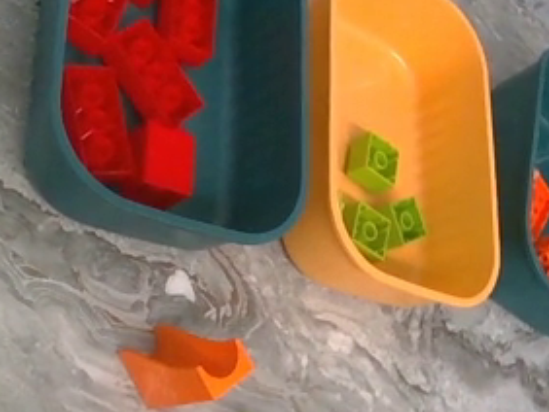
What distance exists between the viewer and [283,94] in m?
0.49

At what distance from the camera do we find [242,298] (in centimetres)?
48.4

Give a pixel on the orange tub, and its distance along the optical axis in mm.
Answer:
(400, 43), 642 mm

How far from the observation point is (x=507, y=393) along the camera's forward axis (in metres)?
0.64

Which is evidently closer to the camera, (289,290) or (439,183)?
(289,290)

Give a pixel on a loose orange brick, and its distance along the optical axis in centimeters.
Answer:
(185, 368), 38.7 centimeters

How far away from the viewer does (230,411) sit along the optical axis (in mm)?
453

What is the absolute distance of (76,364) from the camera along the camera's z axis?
1.302 feet

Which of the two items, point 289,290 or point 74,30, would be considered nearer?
point 74,30

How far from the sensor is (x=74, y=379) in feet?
1.29

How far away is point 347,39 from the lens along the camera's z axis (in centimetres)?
61.9

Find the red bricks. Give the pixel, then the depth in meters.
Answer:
[137, 63], 0.456 meters

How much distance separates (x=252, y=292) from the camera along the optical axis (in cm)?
49.1

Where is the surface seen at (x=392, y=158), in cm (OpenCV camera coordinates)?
(8.5, -3.4, 58.3)

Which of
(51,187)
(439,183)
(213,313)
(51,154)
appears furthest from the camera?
(439,183)

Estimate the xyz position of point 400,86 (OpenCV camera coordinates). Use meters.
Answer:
(0.099, -0.095, 0.645)

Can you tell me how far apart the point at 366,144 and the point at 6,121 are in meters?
0.26

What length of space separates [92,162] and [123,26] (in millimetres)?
111

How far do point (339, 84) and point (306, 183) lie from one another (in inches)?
6.81

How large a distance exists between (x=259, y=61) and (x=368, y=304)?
0.19 m
